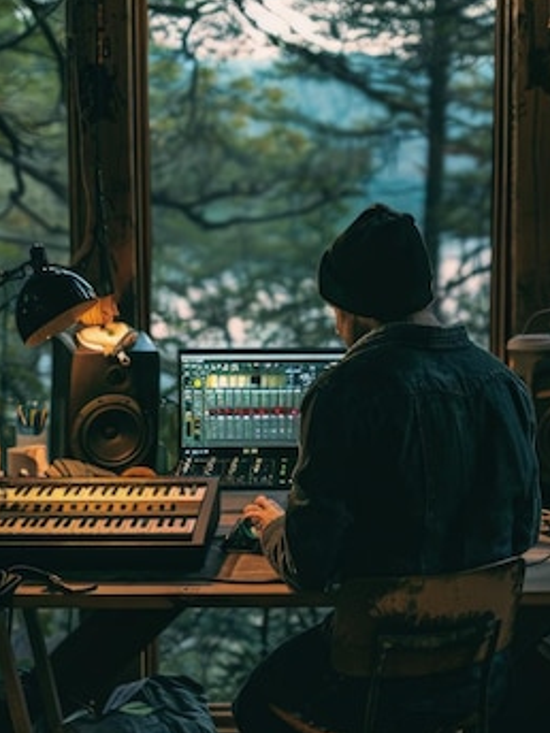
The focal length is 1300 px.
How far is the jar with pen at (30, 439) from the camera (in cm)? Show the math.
Edge pixels: (28, 402), (27, 477)
Actual span across the line of sight ~ 20.4 cm
Span in pixels = sqrt((28 - 27)**2 + (477 - 402)**2) = 75 px
Distance from the camera = focal length * actual span / span in pixels = 1300 * 20.4 / 75 = 353.6 cm
